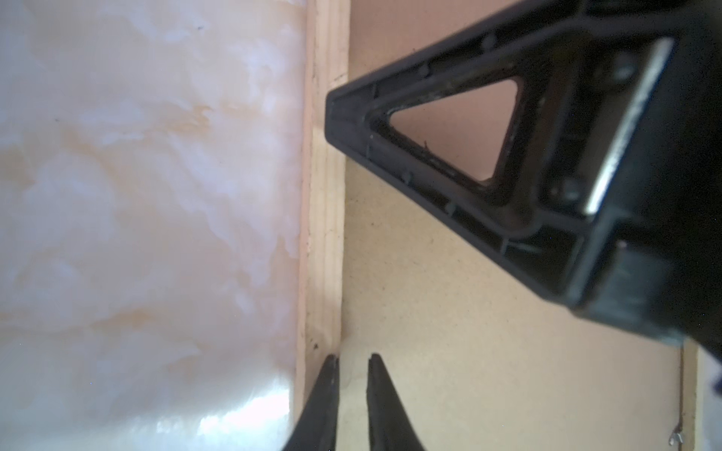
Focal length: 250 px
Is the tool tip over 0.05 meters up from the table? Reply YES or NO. NO
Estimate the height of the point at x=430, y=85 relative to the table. It's 0.059 meters up.
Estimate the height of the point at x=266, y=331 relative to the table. Its height is 0.000 meters.
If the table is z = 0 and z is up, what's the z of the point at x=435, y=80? It's 0.060 meters up.
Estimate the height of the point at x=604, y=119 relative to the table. It's 0.082 meters up.
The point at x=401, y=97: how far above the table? It's 0.053 meters up.
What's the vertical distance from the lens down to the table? It's 0.113 meters up.
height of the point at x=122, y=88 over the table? It's 0.000 meters up.
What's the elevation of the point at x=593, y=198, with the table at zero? Its height is 0.081 meters.
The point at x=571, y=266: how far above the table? Its height is 0.076 meters.
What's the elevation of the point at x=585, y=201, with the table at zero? Its height is 0.079 meters.
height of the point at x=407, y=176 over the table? Its height is 0.048 meters.
